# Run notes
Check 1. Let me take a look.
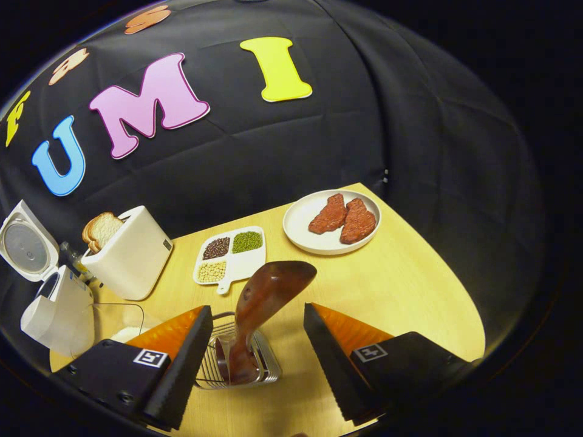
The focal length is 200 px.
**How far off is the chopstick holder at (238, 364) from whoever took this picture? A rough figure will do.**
Estimated at 109 mm.

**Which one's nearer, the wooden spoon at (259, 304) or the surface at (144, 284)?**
The wooden spoon at (259, 304), I think.

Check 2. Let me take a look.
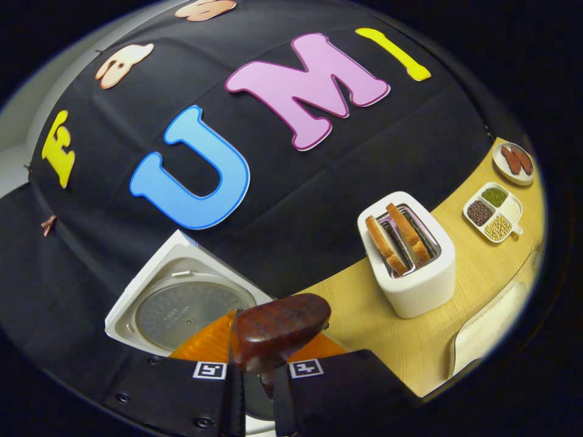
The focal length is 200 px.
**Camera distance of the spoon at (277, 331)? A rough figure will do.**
63 mm, roughly.

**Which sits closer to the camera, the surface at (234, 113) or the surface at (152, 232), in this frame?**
Pretty sure it's the surface at (234, 113).

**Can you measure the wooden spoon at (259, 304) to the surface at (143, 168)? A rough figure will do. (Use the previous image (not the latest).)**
roughly 582 mm

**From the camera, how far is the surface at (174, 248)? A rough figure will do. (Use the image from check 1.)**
It's about 445 mm away.

